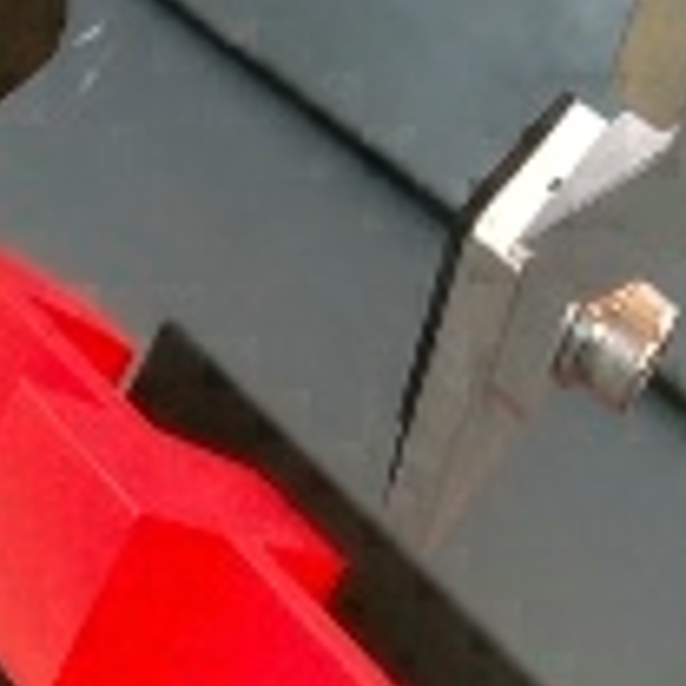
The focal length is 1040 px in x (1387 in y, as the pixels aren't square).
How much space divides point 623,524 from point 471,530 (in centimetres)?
4.9

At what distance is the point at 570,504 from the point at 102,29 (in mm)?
243

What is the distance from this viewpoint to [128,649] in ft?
0.560

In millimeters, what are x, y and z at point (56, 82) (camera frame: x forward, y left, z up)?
(403, 113, 78)

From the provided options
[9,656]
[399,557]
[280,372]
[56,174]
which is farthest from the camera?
[56,174]

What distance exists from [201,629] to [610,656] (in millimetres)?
149

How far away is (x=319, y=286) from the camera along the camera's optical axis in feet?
1.193

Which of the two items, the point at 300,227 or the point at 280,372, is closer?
the point at 280,372

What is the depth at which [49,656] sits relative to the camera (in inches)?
6.13

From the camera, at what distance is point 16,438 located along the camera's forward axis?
164 millimetres

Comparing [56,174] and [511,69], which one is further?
[511,69]

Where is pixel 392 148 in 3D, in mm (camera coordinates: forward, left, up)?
(409, -17, 55)

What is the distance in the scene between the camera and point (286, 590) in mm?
182

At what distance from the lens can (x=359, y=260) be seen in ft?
1.240

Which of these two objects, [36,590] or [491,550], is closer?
[36,590]

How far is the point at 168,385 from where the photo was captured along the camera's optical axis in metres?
0.270

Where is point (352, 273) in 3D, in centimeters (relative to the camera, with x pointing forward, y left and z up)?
(37.2, -0.2, 1.8)

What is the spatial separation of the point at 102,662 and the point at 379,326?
20.3cm

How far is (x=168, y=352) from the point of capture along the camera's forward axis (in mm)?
271

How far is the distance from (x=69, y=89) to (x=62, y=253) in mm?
82

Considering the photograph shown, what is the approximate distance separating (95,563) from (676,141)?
9.4 cm

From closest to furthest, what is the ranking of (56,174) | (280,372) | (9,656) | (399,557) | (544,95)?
(9,656), (399,557), (280,372), (56,174), (544,95)

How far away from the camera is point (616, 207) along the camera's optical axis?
0.109 metres
